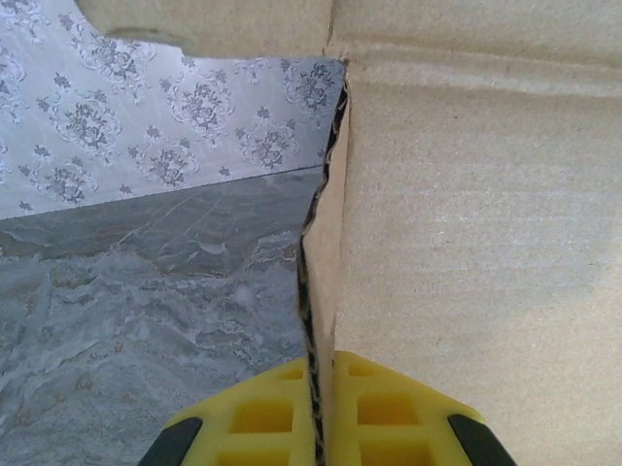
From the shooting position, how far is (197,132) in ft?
1.323

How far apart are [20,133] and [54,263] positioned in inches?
5.25

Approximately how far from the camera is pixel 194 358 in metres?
0.305

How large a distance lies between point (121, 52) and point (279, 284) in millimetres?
251

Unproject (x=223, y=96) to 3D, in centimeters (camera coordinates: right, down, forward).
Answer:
(-9.3, -13.7, 38.0)

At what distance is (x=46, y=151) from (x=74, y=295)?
156mm

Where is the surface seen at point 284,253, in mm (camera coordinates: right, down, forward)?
(-30, 20, 370)

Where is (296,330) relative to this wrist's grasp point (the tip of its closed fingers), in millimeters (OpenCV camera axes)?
(-17, 45, 220)

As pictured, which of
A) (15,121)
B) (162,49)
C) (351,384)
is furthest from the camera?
(15,121)

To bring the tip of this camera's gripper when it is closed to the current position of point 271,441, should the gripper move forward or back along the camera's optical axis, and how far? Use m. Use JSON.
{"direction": "back", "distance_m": 0.035}

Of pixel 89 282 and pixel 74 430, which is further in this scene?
pixel 89 282

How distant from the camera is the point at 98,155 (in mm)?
404

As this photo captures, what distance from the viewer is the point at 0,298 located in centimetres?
36.4

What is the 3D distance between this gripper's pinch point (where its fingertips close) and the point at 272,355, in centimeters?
22.0

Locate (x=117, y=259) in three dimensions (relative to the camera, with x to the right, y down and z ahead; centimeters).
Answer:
(-20.1, 2.6, 38.4)

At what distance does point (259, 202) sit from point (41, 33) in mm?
239

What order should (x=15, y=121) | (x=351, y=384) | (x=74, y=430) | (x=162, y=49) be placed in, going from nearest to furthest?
(x=351, y=384)
(x=74, y=430)
(x=162, y=49)
(x=15, y=121)

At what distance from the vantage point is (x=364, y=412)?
70mm

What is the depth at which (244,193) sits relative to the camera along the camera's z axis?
43.7 cm

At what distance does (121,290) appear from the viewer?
358 millimetres

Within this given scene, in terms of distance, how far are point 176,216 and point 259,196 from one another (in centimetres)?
9.4

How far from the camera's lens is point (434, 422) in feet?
0.198

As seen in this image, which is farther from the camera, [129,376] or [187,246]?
[187,246]

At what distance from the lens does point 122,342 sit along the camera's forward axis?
32.0cm

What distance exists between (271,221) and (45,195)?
26.4 cm

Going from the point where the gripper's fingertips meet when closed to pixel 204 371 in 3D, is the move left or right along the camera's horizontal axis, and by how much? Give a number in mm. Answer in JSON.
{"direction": "left", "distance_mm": 88}

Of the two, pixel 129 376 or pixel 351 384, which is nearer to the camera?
pixel 351 384
